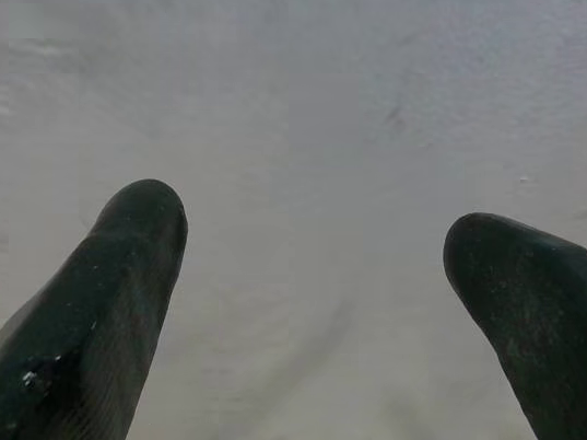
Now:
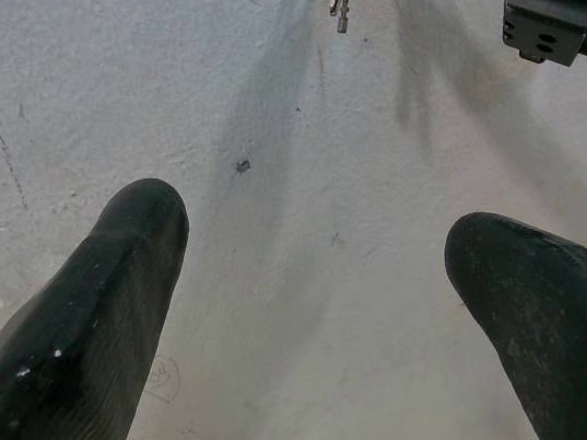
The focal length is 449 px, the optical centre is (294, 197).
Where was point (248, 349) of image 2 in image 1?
[236, 230]
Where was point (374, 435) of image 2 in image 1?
[347, 370]
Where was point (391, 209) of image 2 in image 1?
[464, 97]
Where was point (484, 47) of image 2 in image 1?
out of view
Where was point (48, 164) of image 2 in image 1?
out of view
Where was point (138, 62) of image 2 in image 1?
out of view
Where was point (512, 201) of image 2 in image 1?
out of view
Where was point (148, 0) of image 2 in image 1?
out of view
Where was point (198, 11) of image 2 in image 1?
out of view
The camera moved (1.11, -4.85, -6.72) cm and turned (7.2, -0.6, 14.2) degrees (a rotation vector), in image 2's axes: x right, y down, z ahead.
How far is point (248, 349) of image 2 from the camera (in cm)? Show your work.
Same point in image 1: (236, 230)
Lens distortion: small
Corrected for the turn = (236, 230) rotated by (-7.2, 0.6, -14.2) degrees = (257, 300)
Disparity in y = 300 − 349 = -49 px
Pixels from centre = 300 − 197 = 103 px
Depth = (focal length × move down − pixels from centre × move ahead) ÷ disparity = (449 × (-4.85) − 103 × (-6.72)) ÷ (-49) = (-2177.65 − (-692.16)) ÷ (-49) = -1485.49 ÷ (-49) = 30.3 cm
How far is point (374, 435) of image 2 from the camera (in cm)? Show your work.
Same point in image 1: (347, 370)
Lens distortion: small
Corrected for the turn = (347, 370) rotated by (-7.2, 0.6, -14.2) degrees = (405, 418)
Disparity in x = 405 − 374 = 31 px
Pixels from centre = 405 − 294 = 111 px
Depth = (focal length × move right − pixels from centre × move ahead) ÷ disparity = (449 × 1.11 − 111 × (-6.72)) ÷ 31 = (498.39 − (-745.92)) ÷ 31 = 1244.31 ÷ 31 = 40.1 cm
